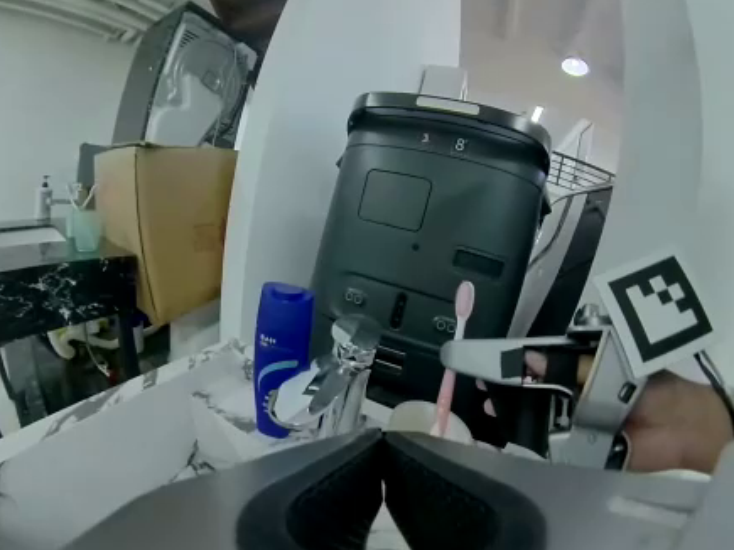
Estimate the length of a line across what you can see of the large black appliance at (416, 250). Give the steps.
Actual span ≈ 50.2 cm
Endpoints: (324, 230), (523, 275)
Span in the image = √((523 - 324)² + (275 - 230)²) = 204 px
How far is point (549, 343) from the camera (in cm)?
14.7
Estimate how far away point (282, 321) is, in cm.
22.9
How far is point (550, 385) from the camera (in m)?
0.146
